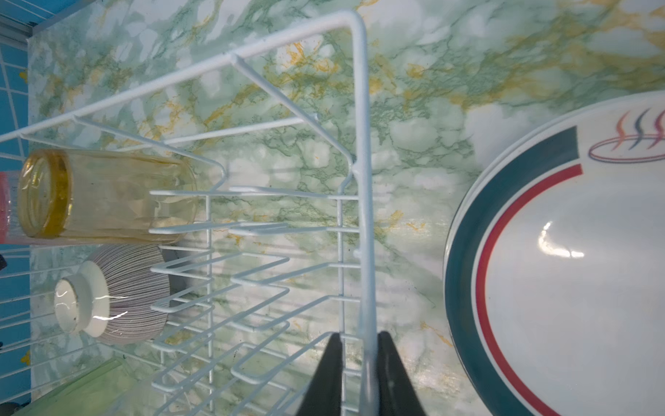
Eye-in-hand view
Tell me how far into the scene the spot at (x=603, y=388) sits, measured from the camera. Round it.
0.12 m
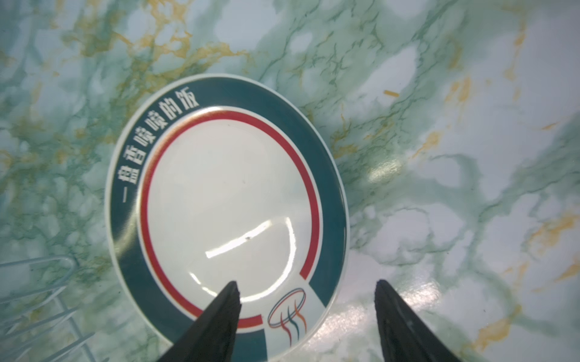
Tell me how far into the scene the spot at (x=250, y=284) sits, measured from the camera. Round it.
0.15 m
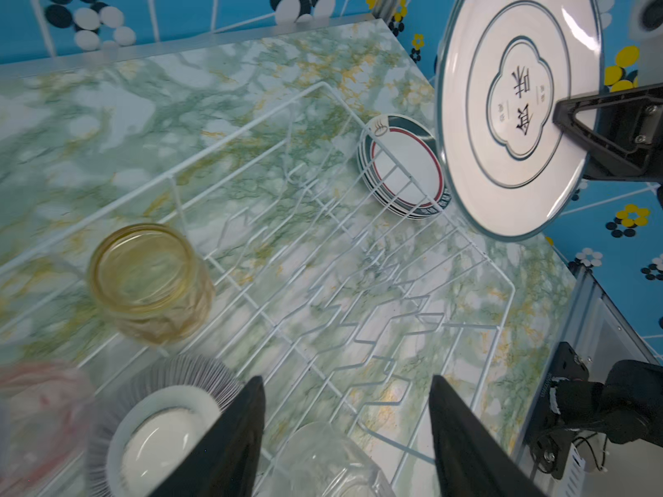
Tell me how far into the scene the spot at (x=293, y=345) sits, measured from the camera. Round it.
0.33 m
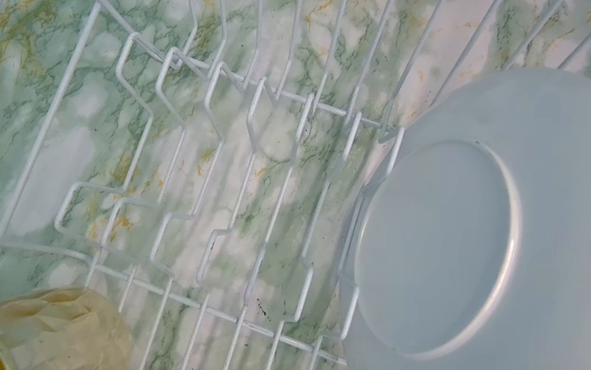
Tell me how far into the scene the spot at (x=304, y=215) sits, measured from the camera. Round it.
0.28 m
